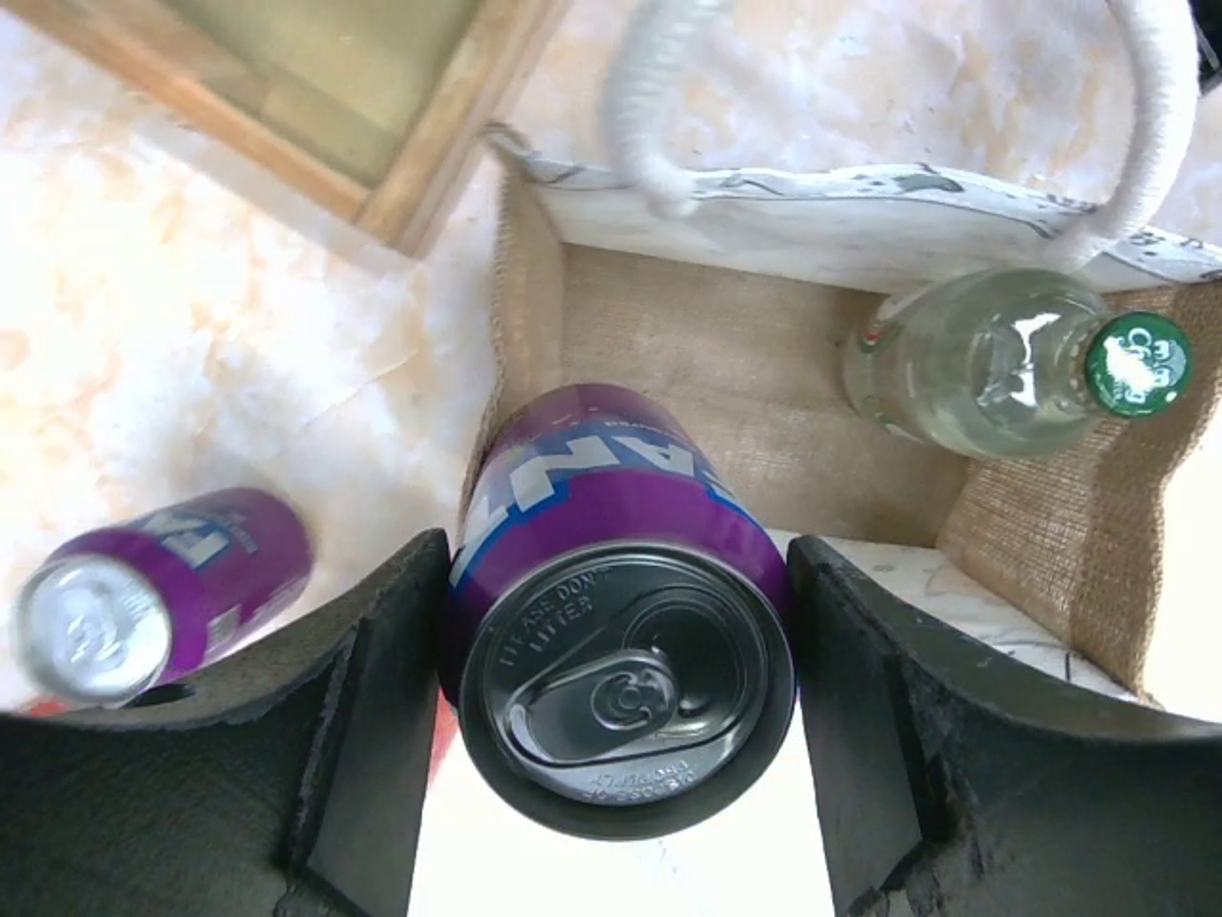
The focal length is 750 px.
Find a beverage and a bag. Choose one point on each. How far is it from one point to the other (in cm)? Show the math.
Beverage: at (617, 667), depth ≈ 11.4 cm
Bag: at (711, 291), depth ≈ 34.4 cm
Difference across the image ≈ 11.7 cm
Depth difference = 34.4 - 11.4 = 23.0 cm
Total distance = √(difference across the image² + depth difference²) = √(11.7² + 23.0²) = 25.8 cm
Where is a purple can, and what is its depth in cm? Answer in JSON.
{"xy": [142, 600], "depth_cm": 25.1}
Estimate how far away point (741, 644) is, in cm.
11.7
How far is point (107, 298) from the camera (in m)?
0.349
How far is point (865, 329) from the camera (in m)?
0.314
